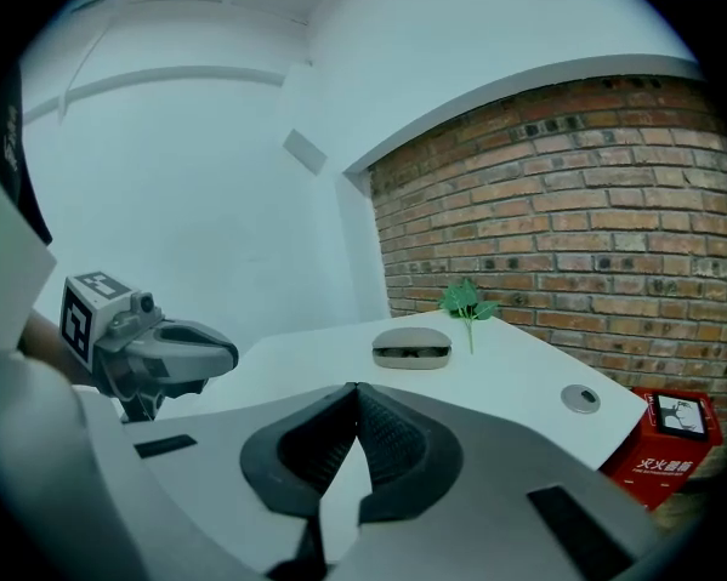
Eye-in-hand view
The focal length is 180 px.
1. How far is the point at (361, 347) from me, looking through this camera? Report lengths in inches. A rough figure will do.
about 19 inches
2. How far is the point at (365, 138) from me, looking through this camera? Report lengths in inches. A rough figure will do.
about 25 inches
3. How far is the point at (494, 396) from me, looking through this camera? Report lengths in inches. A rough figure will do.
about 9 inches
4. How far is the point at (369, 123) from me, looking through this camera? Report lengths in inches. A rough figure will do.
about 24 inches
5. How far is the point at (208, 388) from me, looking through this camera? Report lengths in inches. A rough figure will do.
about 13 inches
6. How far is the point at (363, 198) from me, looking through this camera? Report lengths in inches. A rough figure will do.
about 34 inches
